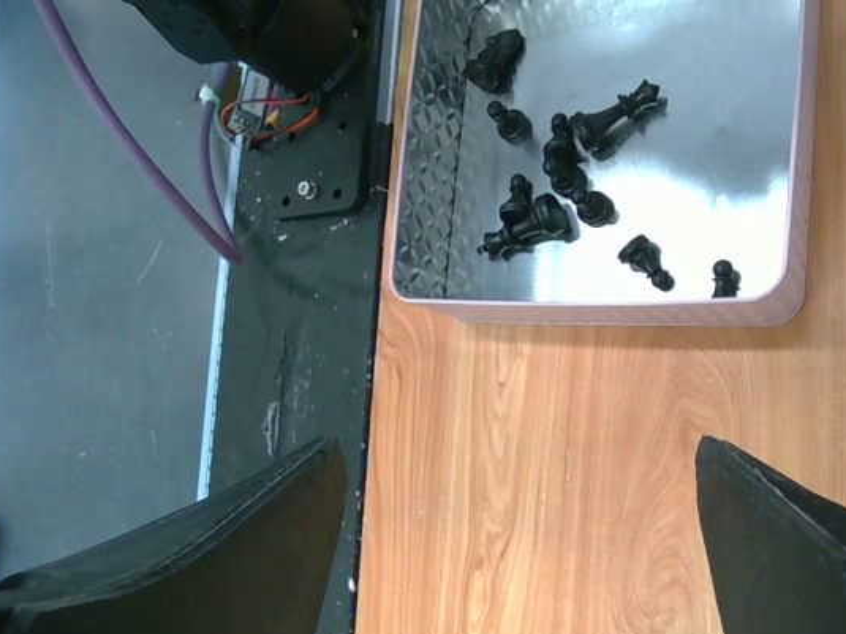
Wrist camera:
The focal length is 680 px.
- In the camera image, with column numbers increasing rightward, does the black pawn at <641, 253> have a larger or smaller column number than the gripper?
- Larger
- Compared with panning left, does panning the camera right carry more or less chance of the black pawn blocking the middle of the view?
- More
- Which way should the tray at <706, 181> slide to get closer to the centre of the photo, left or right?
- Left
